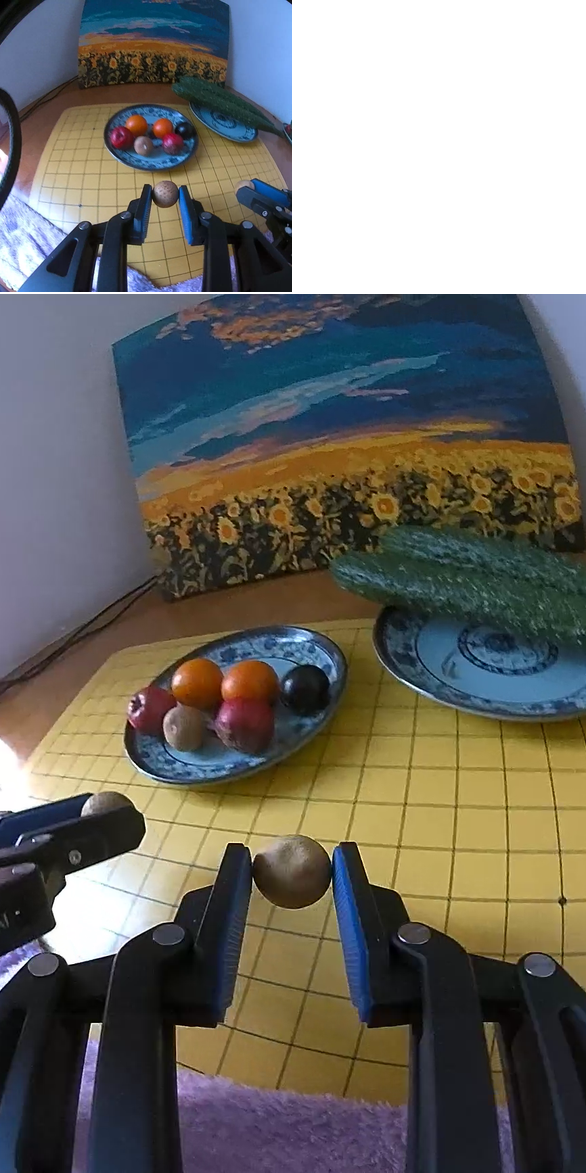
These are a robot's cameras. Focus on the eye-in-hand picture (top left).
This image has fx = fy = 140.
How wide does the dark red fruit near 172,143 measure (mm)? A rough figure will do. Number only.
30
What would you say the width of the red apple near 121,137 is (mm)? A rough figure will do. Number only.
30
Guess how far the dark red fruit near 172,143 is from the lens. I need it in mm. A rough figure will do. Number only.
181
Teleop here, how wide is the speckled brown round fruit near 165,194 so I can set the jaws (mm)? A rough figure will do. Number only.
21
